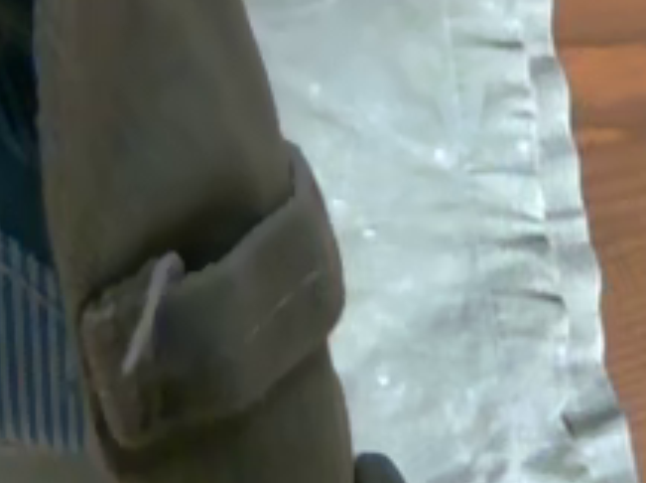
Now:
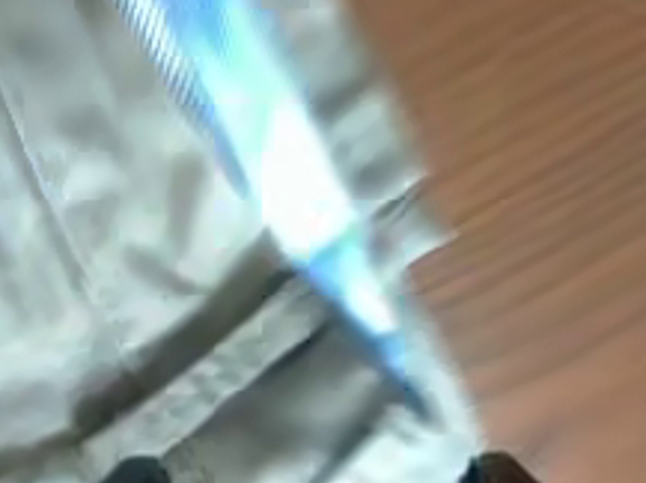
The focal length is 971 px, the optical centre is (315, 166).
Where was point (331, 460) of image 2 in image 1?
out of view
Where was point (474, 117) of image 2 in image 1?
out of view
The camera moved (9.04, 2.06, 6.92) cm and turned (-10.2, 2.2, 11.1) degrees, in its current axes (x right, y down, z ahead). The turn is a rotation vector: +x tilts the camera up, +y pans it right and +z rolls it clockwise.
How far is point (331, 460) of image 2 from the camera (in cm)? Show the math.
Match in image 1: out of view, so can't triangulate
Depth by eye ≈ 21.7 cm
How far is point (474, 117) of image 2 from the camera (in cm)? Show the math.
Match in image 1: out of view, so can't triangulate
Depth by eye ≈ 21.6 cm
